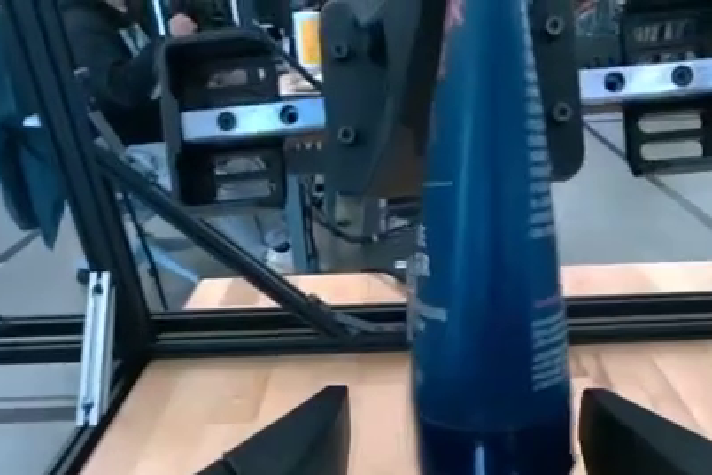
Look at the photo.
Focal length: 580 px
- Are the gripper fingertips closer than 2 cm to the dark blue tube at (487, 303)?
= no
